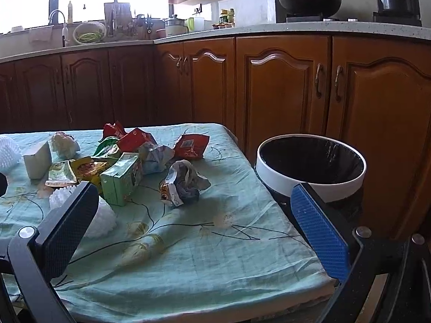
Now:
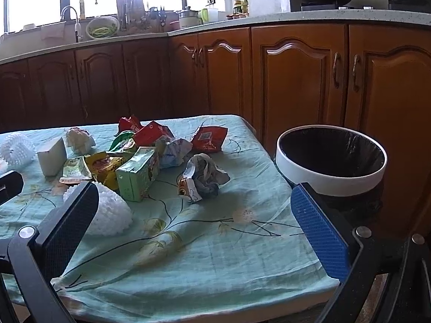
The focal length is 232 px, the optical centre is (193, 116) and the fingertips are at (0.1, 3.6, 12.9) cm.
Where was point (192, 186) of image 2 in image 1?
[173, 192]
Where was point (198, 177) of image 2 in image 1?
[179, 182]
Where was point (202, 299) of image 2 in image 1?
[184, 299]
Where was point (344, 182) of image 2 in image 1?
[325, 188]
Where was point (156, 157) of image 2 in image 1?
[140, 163]
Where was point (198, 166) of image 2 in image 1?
[180, 172]
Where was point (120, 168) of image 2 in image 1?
[104, 173]
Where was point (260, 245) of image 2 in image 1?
[240, 248]
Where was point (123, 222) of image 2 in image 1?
[107, 225]
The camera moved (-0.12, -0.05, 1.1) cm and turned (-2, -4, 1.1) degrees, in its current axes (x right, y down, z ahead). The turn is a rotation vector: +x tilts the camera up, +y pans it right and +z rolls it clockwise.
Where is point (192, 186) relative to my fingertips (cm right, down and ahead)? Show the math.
Match in image 1: (173, 192)
Lens distortion: small
With the camera's turn undone = (173, 192) rotated by (2, 4, -1.1) degrees = (191, 183)
Disparity in y = 183 − 186 = -3 px, too small to triangulate
Depth ≈ 25.9 cm
Right of the camera ≈ -0.1 cm
Down from the camera ≈ 8.1 cm
From the fingertips = (right, down, depth) − fingertips = (-0.1, 8.1, 25.9) − (0.1, 3.6, 12.9) = (-0.2, 4.5, 13.0) cm
Would closing now pinch that exact spot? no
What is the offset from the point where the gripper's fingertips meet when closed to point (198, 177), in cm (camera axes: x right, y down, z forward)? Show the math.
Match in image 1: (179, 182)
Lens distortion: small
With the camera's turn undone = (179, 182) rotated by (2, 4, -1.1) degrees = (196, 173)
Disparity in y = 173 − 177 = -4 px, too small to triangulate
Depth ≈ 26.1 cm
Right of the camera = (x − centre x) × depth / focal length = (198 − 193) × 26.1 / 232 = 0.6 cm
Down from the camera = (y − centre y) × depth / focal length = (177 − 116) × 26.1 / 232 = 6.9 cm
From the fingertips = (right, down, depth) − fingertips = (0.6, 6.9, 26.1) − (0.1, 3.6, 12.9) = (0.5, 3.3, 13.2) cm
Would closing now pinch that exact spot? no
